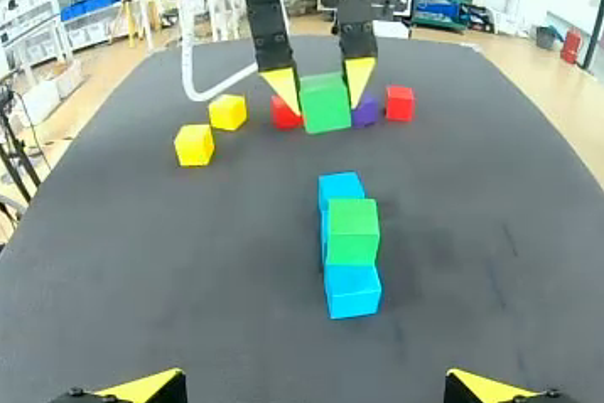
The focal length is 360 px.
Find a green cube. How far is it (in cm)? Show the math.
Location: (353, 216)
Edges: (351, 199), (351, 265)
Size in pixels = 265 - 199 = 66 px
True size ≈ 4.0 cm
Depth = focal length · true size / size in pixels = 360 · 4.0 / 66 = 21.8 cm
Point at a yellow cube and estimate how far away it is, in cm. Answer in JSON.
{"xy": [228, 107], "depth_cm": 35.5}
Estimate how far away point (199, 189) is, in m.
0.310
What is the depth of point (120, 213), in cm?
29.2
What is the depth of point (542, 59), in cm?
285.3
